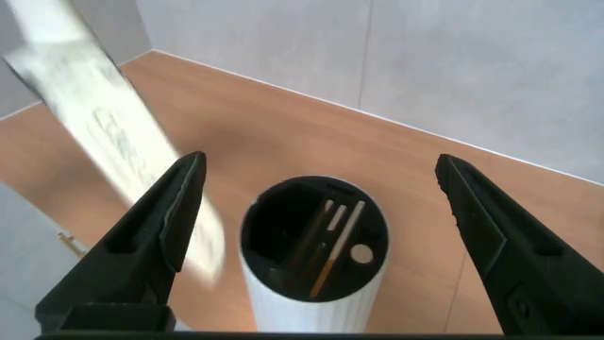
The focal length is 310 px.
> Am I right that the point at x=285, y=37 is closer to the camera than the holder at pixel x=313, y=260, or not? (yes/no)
No.
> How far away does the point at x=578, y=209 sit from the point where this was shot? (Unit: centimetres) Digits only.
56.8
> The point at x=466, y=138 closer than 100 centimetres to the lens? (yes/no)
Yes.
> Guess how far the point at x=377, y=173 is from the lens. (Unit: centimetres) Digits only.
66.0
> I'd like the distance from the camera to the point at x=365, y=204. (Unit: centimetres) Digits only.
31.5
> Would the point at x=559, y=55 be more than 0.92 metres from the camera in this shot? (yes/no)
No.
